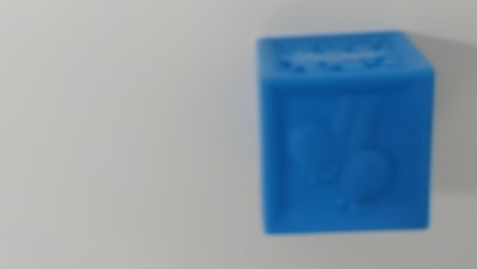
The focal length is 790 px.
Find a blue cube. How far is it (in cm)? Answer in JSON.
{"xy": [345, 98], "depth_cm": 24.9}
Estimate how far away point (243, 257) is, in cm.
31.8
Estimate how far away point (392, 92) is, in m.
0.248
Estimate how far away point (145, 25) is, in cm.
29.0
